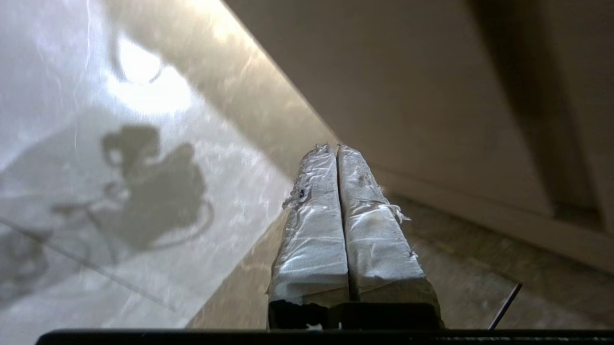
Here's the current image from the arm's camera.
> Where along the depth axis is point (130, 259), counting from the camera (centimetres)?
roughly 54.7 centimetres
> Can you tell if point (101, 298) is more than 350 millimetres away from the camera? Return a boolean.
true
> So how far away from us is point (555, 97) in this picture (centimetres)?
roughly 16.0 centimetres
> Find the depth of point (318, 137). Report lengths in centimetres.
roughly 67.9 centimetres
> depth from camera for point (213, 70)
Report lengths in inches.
roughly 21.8 inches
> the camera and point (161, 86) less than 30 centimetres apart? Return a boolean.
false
